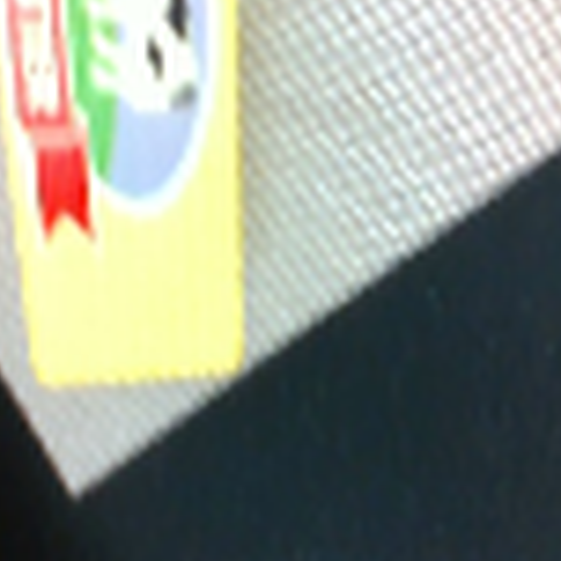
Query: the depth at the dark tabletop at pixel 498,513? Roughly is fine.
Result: 7 in.
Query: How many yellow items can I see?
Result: One
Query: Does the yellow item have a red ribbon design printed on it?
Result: Yes, it does
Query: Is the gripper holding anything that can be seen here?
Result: Nothing visible
